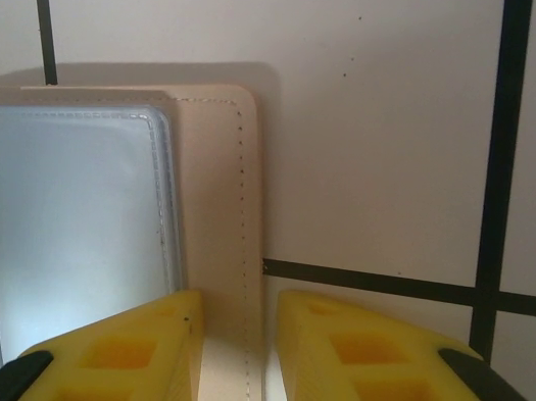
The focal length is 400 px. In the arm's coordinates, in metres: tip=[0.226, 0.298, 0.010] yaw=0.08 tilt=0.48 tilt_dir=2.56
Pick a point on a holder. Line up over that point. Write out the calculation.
Holder: at (214, 207)
Going straight down, the gripper lands at: (242, 309)
Error right in the picture ≈ -0.004 m
Error up in the picture ≈ 0.025 m
Picture right, in the arm's axes = (cos(yaw), sin(yaw)) = (cos(0.08), sin(0.08)) = (0.997, 0.080)
Picture up, in the arm's axes = (-sin(yaw), cos(yaw)) = (-0.080, 0.997)
Move = error right * picture right + error up * picture up = -0.004 * (0.997, 0.080) + 0.025 * (-0.080, 0.997) = (-0.006, 0.025) m
Goal = tip + move = (0.226, 0.298) + (-0.006, 0.025) = (0.220, 0.323) m
Length of the move = sqrt((-0.006)^2 + 0.025^2) = 0.026 m
Lined up before the move (within 0.02 m)? 0.026 >= 0.02, so no
